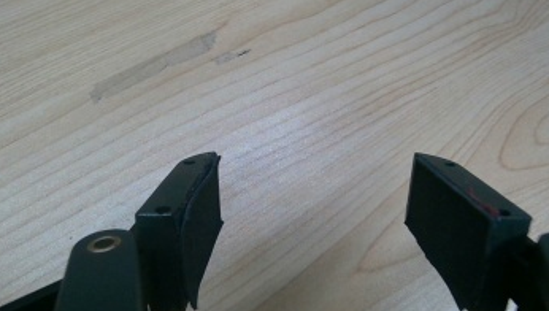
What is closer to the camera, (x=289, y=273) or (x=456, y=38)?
(x=289, y=273)

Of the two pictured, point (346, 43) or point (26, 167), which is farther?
point (346, 43)

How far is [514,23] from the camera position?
17.4 cm

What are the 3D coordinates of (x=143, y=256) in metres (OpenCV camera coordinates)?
(-0.026, 0.020, 0.068)

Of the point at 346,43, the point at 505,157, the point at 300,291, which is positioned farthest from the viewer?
the point at 346,43

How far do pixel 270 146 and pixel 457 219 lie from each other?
85 millimetres

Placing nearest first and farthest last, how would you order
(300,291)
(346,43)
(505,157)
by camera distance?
(300,291)
(505,157)
(346,43)

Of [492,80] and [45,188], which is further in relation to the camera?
[492,80]

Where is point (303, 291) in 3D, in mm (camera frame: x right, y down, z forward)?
(10, 48, 120)

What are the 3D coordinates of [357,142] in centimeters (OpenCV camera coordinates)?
(3.5, -0.6, 14.4)

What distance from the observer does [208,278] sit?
122mm

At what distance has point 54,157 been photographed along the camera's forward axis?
140 millimetres

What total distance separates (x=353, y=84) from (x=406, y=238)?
71 mm

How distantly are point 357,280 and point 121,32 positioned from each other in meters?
0.15

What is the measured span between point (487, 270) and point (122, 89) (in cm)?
15.0

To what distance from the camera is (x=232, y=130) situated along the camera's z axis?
14.6 cm

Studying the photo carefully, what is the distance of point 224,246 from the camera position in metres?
0.13

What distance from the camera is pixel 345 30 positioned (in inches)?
6.69

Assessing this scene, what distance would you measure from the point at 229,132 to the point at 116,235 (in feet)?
0.27

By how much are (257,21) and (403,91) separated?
0.08 m

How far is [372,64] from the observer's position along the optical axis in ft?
0.53

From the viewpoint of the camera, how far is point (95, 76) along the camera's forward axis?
157 millimetres

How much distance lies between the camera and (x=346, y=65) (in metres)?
0.16
